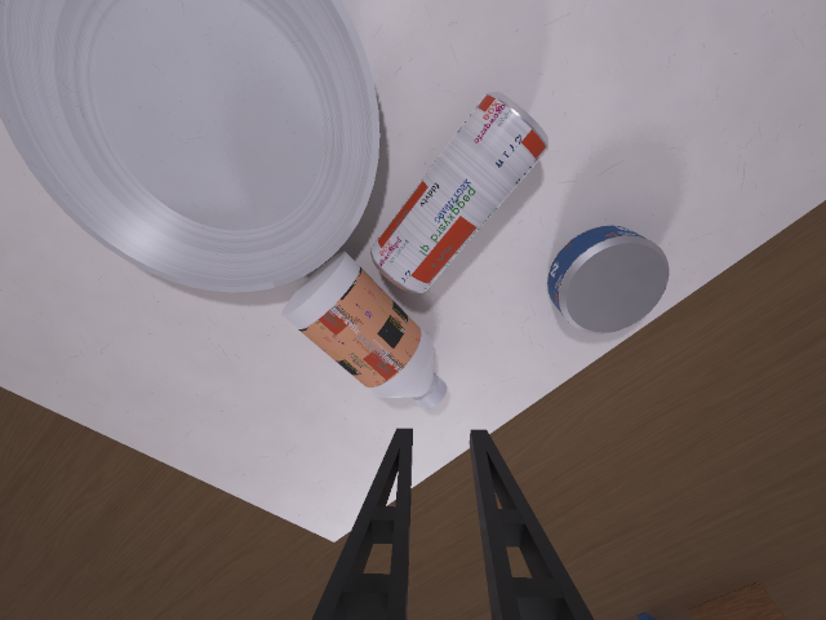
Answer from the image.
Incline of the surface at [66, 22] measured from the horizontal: 37°
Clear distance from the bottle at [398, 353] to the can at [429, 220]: 1.2 centimeters
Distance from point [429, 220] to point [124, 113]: 21.7 centimeters
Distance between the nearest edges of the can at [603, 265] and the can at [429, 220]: 7.4 centimeters
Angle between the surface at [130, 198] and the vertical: 53°
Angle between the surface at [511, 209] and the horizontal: 0°
